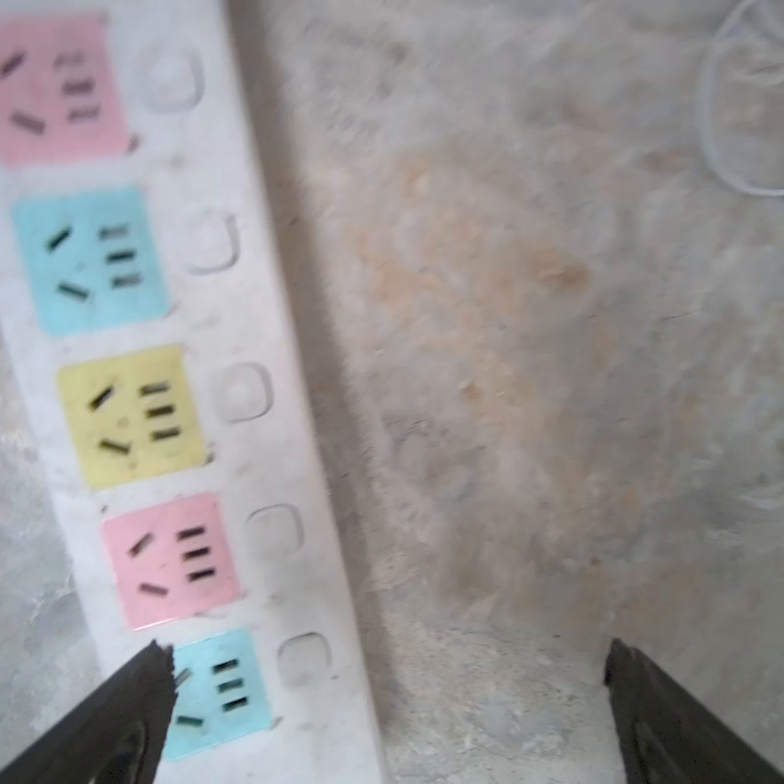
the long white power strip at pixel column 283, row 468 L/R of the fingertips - Left.
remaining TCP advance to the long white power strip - 6 centimeters.
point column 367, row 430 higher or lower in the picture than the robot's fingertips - Higher.
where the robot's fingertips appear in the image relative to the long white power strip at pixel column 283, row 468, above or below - Below.
